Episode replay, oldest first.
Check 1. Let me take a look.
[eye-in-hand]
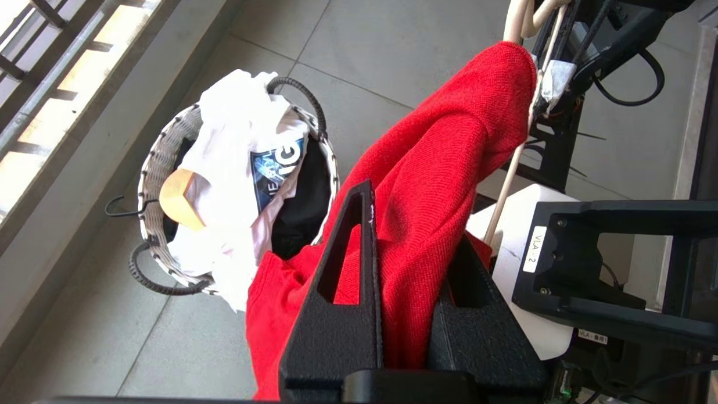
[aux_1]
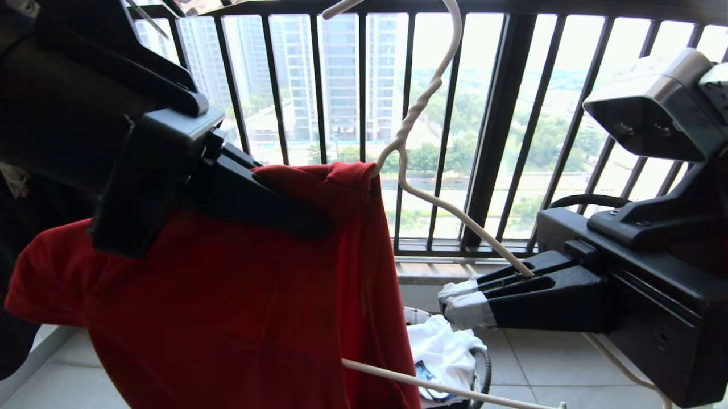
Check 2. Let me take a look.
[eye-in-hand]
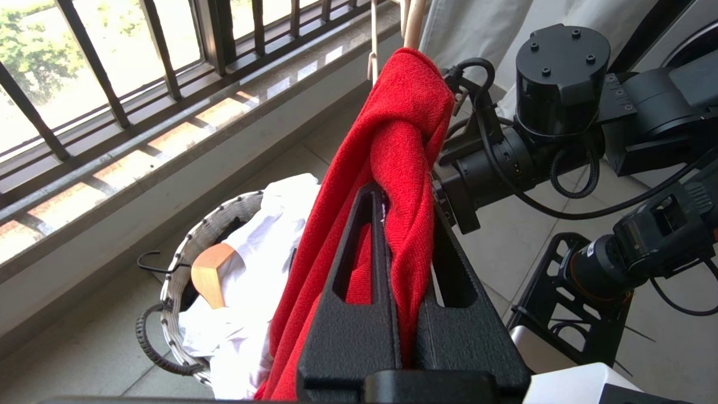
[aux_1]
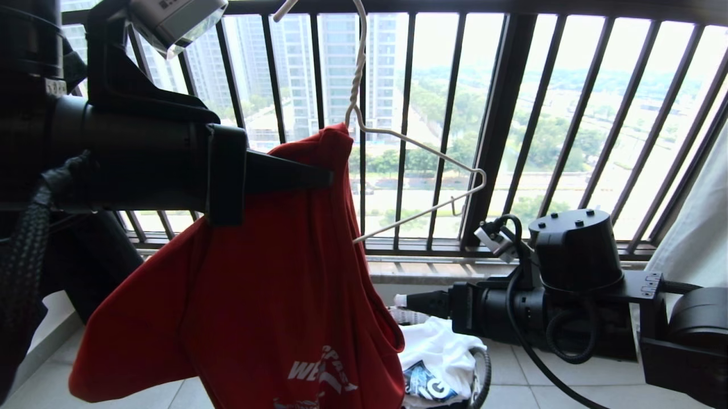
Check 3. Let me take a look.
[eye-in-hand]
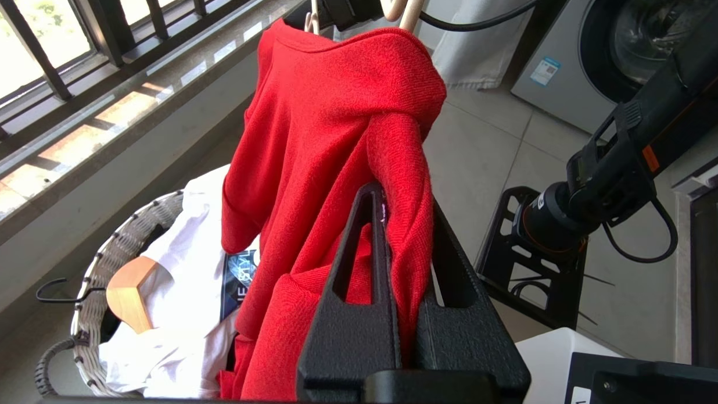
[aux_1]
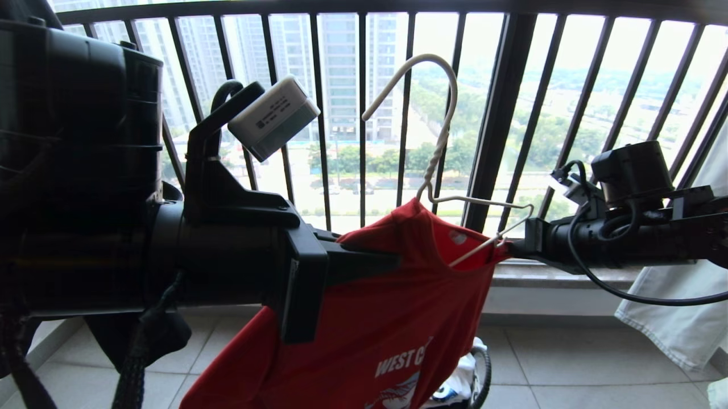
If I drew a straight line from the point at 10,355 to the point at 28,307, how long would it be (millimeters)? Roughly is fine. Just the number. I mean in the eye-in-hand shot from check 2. 150
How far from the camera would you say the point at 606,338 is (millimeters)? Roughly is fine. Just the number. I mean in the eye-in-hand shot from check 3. 1060
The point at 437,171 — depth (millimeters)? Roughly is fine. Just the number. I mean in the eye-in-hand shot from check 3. 1295
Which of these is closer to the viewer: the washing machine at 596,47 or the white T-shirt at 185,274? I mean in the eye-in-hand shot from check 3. white T-shirt
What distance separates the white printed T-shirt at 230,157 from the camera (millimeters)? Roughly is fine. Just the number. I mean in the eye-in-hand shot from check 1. 716
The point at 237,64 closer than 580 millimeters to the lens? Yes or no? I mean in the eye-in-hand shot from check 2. No.
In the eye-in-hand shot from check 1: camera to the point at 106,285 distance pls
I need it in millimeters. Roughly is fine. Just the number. 963
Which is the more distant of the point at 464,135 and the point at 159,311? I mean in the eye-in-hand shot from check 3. point at 464,135
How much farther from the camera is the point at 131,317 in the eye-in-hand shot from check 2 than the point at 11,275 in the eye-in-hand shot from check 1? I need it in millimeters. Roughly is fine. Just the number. 142
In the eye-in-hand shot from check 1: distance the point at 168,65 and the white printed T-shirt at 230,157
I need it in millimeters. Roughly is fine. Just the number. 473
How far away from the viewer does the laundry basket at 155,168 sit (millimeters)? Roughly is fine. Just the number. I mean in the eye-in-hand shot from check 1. 719
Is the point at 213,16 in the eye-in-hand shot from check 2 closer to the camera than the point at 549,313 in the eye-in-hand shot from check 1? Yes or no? No.
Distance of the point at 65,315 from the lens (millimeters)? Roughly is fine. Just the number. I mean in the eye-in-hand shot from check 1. 941
